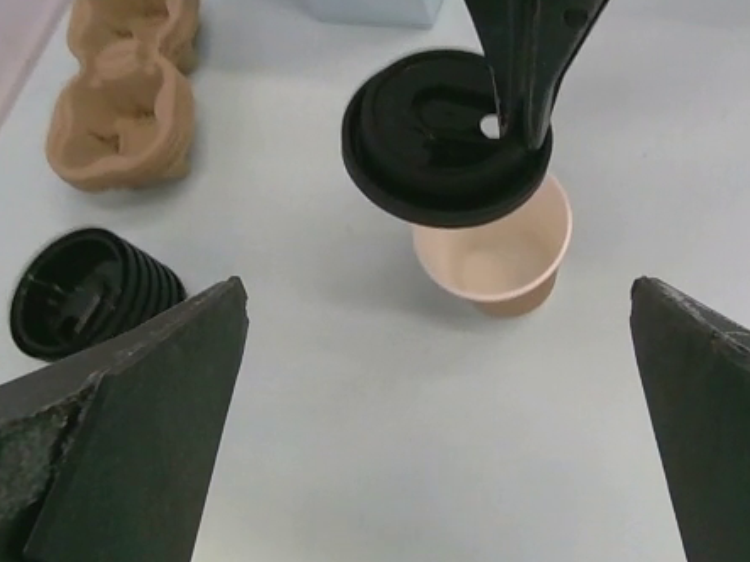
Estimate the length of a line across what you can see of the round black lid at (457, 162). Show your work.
Real size ≈ 8.1 cm
Edges: (376, 75), (505, 214)
Size in the image = √((505 - 376)² + (214 - 75)²) = 190 px
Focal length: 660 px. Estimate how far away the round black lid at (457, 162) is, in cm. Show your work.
Depth = focal length · real size / size in the image = 660 · 8.1 / 190 = 28.1 cm
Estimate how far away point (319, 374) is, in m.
0.441
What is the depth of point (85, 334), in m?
0.409
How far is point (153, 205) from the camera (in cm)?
52.6
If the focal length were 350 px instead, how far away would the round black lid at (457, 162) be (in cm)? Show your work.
Depth = focal length · real size / size in the image = 350 · 8.1 / 190 = 14.9 cm
